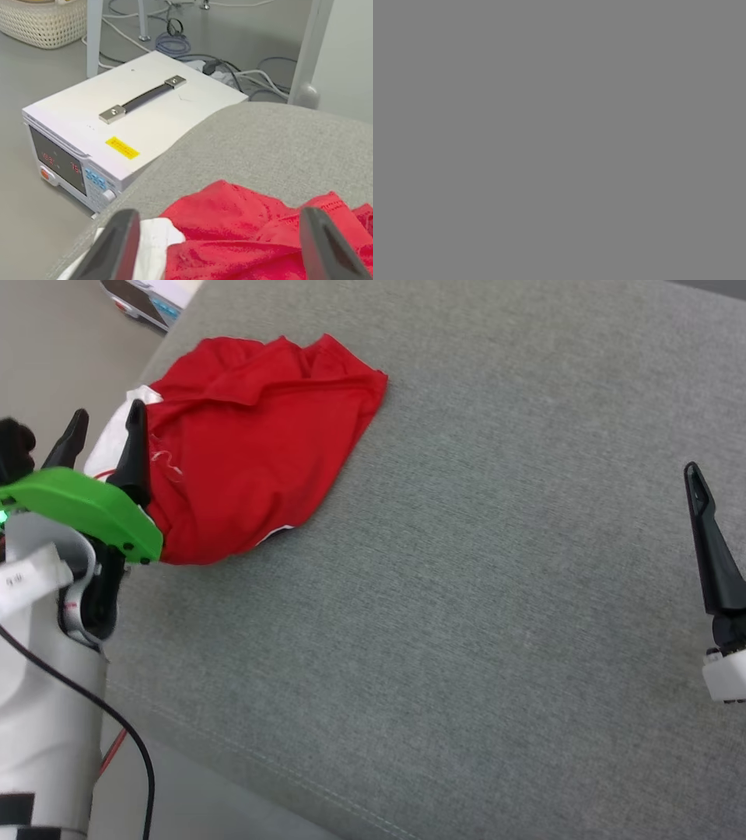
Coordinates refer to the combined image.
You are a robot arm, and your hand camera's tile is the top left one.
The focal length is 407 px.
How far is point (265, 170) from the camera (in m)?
0.346
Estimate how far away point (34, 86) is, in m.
1.074
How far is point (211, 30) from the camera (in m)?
1.390
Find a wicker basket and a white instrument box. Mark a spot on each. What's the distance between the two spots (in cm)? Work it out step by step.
Wicker basket: pixel (37, 4), depth ≈ 107.4 cm
White instrument box: pixel (124, 120), depth ≈ 69.2 cm
Offset across the image ≈ 48.8 cm
Depth offset = 107.4 - 69.2 = 38.2 cm
Total distance = √(offset across the image² + depth offset²) = √(48.8² + 38.2²) = 62.0 cm
